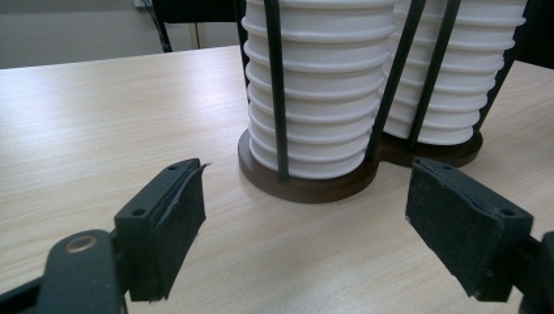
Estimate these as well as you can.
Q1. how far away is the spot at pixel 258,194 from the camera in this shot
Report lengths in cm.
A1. 19.0 cm.

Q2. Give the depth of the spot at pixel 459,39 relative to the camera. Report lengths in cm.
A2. 17.0 cm.

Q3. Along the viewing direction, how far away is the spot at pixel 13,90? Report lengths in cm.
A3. 31.8 cm.

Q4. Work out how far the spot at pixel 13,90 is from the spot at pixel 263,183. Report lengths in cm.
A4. 32.9 cm.

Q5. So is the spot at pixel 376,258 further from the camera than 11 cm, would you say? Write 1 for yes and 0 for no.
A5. 1

